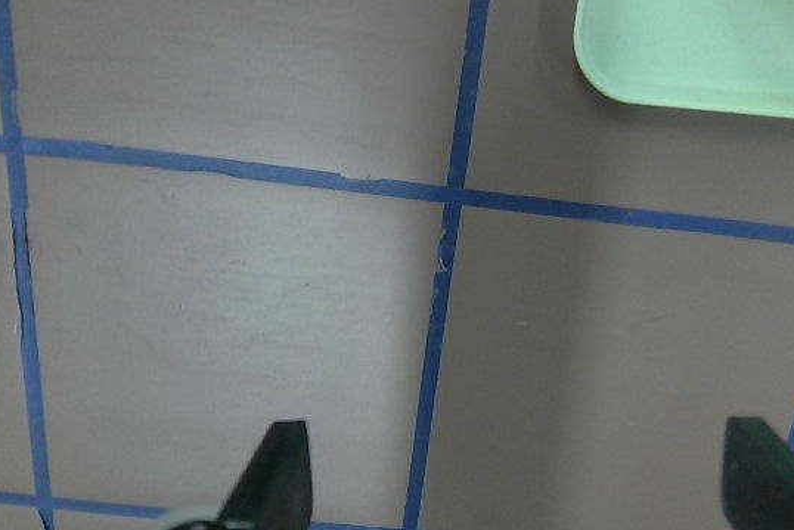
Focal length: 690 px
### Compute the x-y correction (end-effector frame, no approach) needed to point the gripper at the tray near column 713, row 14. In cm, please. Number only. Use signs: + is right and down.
(11.2, -12.7)

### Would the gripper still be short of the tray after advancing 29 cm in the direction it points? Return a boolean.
False

